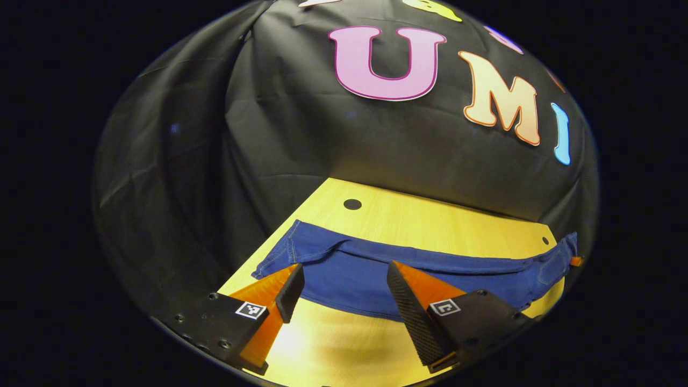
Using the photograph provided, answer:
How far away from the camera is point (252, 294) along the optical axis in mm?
80

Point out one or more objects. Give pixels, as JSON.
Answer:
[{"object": "jeans", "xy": [346, 285]}, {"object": "yellow wooden table", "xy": [430, 220]}]

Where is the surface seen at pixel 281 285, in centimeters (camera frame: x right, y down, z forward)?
(-4.3, 6.8, 9.8)

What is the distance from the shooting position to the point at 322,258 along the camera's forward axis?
0.262 metres

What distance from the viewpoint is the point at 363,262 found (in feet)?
0.870

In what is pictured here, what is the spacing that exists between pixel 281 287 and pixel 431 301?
0.094m

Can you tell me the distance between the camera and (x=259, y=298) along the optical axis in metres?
0.077

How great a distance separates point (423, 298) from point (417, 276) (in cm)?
2.9

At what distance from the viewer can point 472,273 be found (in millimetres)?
214

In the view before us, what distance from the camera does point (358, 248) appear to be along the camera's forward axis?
0.923ft

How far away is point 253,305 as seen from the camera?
0.063 m

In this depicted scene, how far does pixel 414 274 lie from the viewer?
10.6cm

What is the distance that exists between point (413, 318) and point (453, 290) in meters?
0.033

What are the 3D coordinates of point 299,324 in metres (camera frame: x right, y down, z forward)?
(-0.059, 0.191, 0.160)
